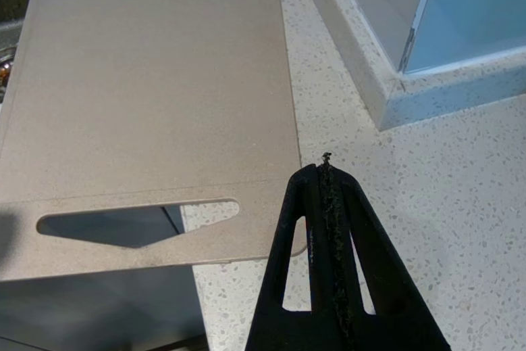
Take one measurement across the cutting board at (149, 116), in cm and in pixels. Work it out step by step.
Real size ~ 24.9 cm
Opposite edges: (1, 116), (294, 116)
Size in pixels = 294 - 1 = 293 px
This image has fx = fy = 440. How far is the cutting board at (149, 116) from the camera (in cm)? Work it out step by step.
Distance = focal length * real size / size in pixels = 440 * 24.9 / 293 = 37.4 cm
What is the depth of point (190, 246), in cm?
31.1
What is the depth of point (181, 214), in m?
0.328
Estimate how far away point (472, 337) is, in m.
0.274
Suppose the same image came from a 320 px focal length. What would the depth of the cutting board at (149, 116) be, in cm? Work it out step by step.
Distance = focal length * real size / size in pixels = 320 * 24.9 / 293 = 27.2 cm
